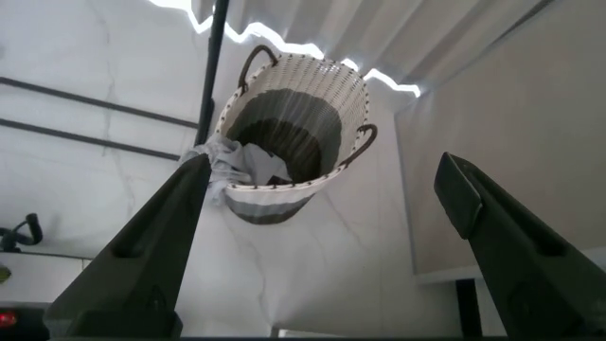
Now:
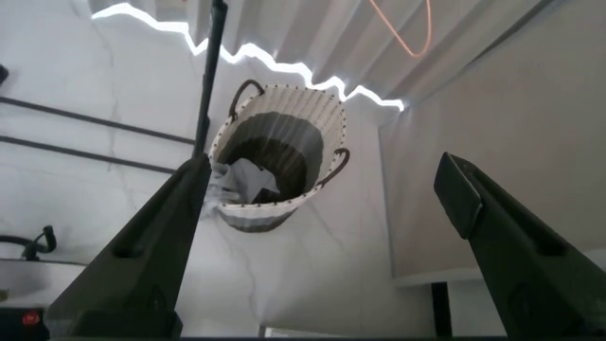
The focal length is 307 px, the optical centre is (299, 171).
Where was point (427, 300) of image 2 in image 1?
[452, 298]
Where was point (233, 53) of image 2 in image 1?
[239, 32]
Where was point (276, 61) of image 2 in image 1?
[286, 41]
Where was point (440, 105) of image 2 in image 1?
[465, 86]
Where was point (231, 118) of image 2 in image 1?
[241, 90]
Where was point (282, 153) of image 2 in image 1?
[294, 138]
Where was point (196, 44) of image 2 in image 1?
[200, 22]
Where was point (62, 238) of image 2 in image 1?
[49, 229]
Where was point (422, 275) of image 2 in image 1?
[449, 270]
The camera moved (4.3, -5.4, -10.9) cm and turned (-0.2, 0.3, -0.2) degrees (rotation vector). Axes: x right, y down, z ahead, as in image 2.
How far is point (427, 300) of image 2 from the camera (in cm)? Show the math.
Match in image 1: (452, 298)
Lens distortion: small
Corrected for the turn = (452, 298) rotated by (0.2, -0.3, 0.2) degrees = (449, 297)
Parallax in x = 449 - 427 = 22 px
Pixels from centre = 449 - 299 = 150 px
Depth = (focal length * move right - pixels from centre * move ahead) / parallax = (307 * 4.3 - 150 * (-10.9)) / 22 = (1320.1 - (-1635)) / 22 = 2955.1 / 22 = 134.3 cm
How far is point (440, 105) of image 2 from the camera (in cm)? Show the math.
Match in image 1: (465, 86)
Lens distortion: small
Corrected for the turn = (465, 86) rotated by (0.2, -0.3, 0.2) degrees = (463, 86)
Parallax in x = 463 - 440 = 23 px
Pixels from centre = 463 - 299 = 164 px
Depth = (focal length * move right - pixels from centre * move ahead) / parallax = (307 * 4.3 - 164 * (-10.9)) / 23 = (1320.1 - (-1787.6)) / 23 = 3107.7 / 23 = 135.1 cm
